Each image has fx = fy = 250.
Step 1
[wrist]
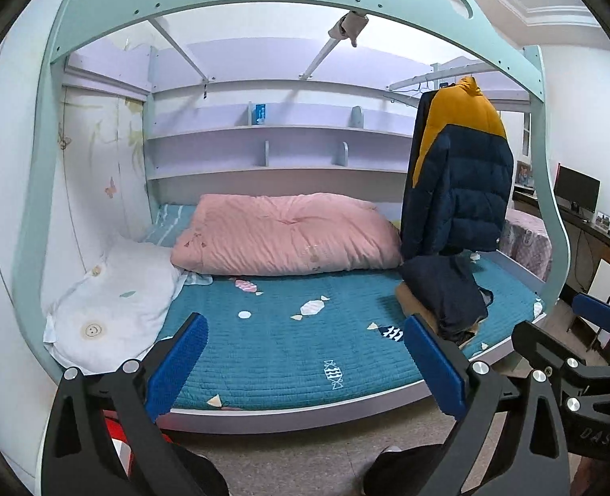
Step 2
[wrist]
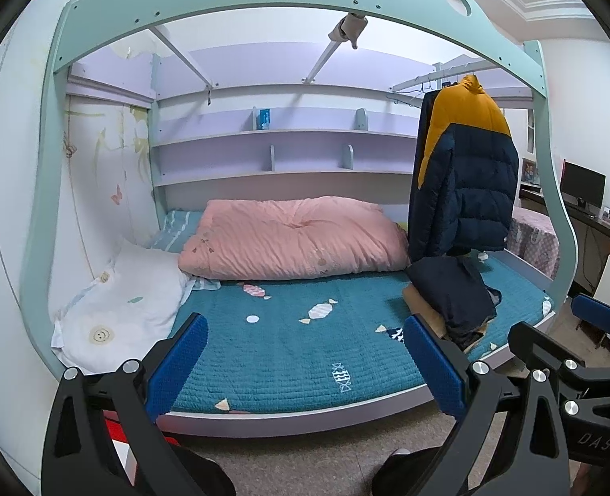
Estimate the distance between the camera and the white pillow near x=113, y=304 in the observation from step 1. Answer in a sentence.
The z-distance from the camera to the white pillow near x=113, y=304 in the observation from step 1 is 594 mm.

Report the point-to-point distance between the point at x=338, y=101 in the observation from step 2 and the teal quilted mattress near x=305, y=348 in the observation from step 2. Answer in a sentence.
The straight-line distance between the point at x=338, y=101 in the observation from step 2 and the teal quilted mattress near x=305, y=348 in the observation from step 2 is 1354 mm.

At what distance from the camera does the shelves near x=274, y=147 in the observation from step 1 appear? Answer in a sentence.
The distance between the camera and the shelves near x=274, y=147 in the observation from step 1 comes out to 1307 mm.

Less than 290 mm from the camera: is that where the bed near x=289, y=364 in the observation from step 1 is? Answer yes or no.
No

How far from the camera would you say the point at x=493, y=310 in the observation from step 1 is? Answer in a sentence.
Looking through the camera, the point at x=493, y=310 in the observation from step 1 is about 732 mm away.

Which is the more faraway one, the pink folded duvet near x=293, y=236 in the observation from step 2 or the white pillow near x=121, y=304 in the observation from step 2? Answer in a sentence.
Comparing how far the pink folded duvet near x=293, y=236 in the observation from step 2 and the white pillow near x=121, y=304 in the observation from step 2 are from the camera, the farther is the pink folded duvet.

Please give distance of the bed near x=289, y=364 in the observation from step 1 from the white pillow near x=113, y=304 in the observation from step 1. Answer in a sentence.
The Euclidean distance from the bed near x=289, y=364 in the observation from step 1 to the white pillow near x=113, y=304 in the observation from step 1 measures 586 mm.

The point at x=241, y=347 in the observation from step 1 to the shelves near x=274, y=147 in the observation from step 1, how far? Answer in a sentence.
From the point at x=241, y=347 in the observation from step 1 to the shelves near x=274, y=147 in the observation from step 1 it is 1080 mm.

